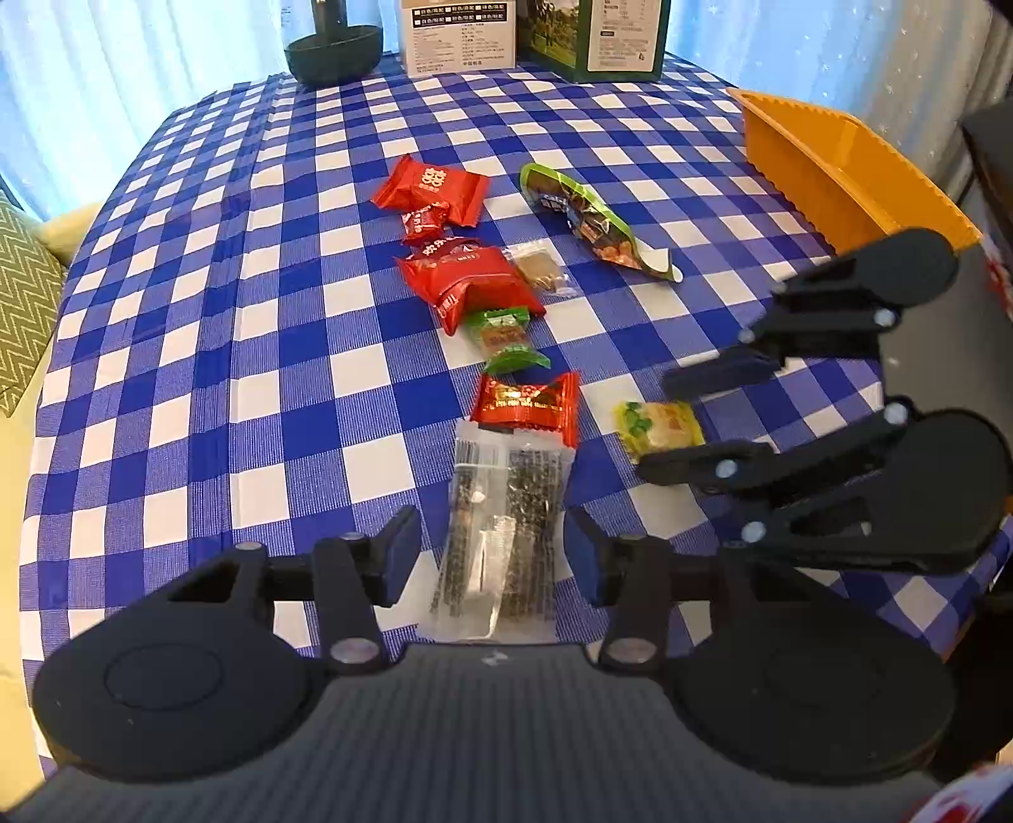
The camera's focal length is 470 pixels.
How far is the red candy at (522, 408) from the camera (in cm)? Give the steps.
True size ≈ 4.4 cm
Opposite edges: (473, 406), (578, 411)
Size in pixels = √((578 - 473)² + (411 - 406)²) = 105 px
Depth = focal length × true size / size in pixels = 470 × 4.4 / 105 = 19.7 cm
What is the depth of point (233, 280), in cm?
26.4
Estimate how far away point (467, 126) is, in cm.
36.8
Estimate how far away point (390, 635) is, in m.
0.16
